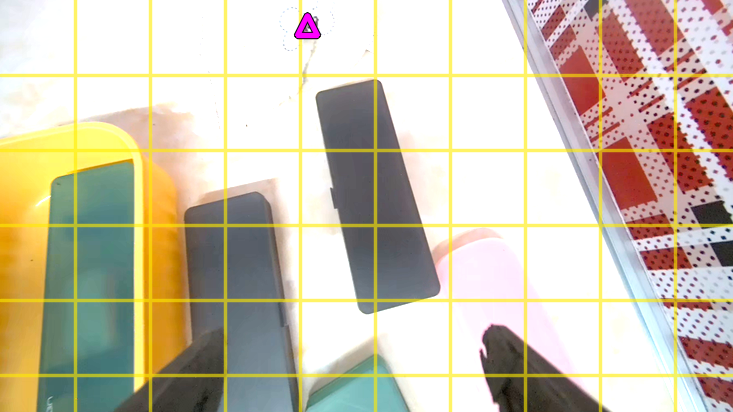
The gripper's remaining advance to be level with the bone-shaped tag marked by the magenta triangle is 0.19m.
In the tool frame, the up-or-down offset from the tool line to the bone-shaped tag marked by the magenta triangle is 0.10m up.
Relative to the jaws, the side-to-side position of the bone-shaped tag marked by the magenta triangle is 0.04m left.
